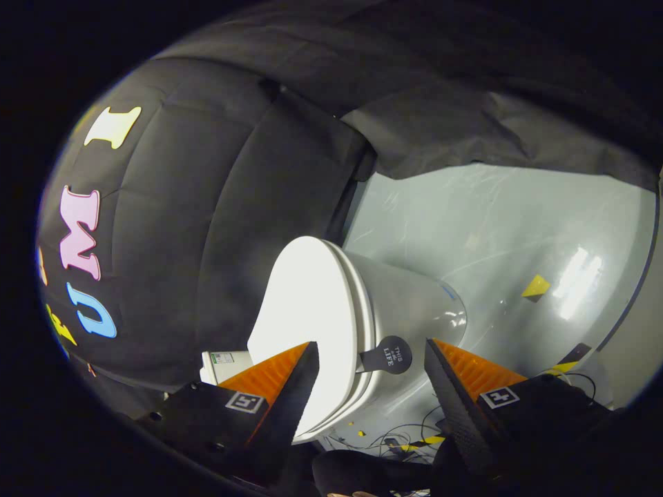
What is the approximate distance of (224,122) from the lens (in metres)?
0.522

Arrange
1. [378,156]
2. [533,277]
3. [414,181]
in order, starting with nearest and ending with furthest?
[533,277] < [414,181] < [378,156]

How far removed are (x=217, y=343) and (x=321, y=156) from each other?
3.255ft

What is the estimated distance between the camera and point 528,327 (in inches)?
14.39

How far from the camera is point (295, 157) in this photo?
2.252 feet

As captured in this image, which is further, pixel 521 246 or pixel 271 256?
pixel 271 256

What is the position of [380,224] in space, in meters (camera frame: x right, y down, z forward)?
(0.179, -0.102, 0.812)

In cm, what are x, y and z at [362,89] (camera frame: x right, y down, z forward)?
(6.3, -55.7, 51.9)

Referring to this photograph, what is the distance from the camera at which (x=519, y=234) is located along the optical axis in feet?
1.454

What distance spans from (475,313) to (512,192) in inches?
16.11

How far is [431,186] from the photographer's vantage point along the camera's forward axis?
680 mm

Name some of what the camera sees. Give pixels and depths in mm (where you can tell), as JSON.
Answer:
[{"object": "seat", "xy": [358, 325]}, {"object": "grey floor", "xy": [510, 228], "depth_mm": 466}, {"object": "toilet lid", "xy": [306, 310]}]

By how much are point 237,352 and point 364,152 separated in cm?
93.7

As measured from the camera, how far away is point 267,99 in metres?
0.553

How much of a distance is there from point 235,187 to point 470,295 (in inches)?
30.34

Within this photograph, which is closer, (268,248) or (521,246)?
(521,246)

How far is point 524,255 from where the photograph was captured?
0.422 metres

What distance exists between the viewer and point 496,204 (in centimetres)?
50.6
